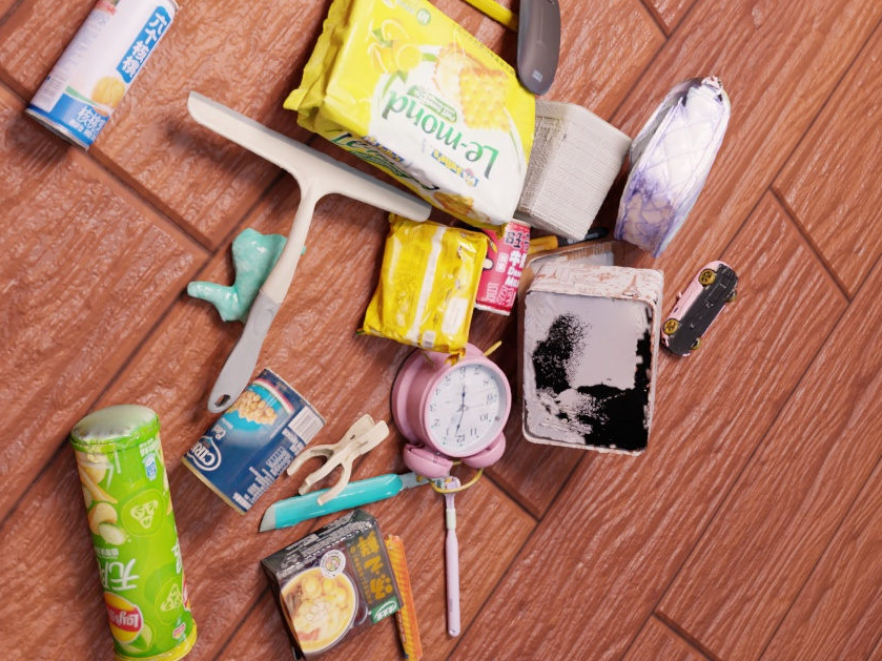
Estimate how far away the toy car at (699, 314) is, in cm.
114.3
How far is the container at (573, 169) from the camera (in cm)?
96.5
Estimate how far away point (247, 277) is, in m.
0.830
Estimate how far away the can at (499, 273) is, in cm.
95.4
